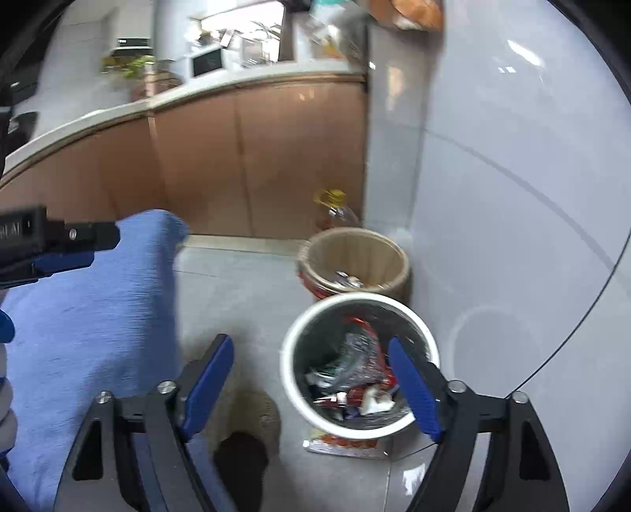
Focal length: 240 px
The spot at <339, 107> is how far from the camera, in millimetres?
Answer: roughly 658 mm
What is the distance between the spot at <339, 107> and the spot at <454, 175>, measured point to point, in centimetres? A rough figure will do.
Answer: roughly 52 cm
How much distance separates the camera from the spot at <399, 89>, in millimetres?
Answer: roughly 450 mm
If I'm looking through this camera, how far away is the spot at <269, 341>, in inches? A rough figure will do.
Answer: roughly 30 in
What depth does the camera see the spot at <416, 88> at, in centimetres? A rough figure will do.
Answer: roughly 44 cm
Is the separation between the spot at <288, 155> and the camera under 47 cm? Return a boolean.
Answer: false
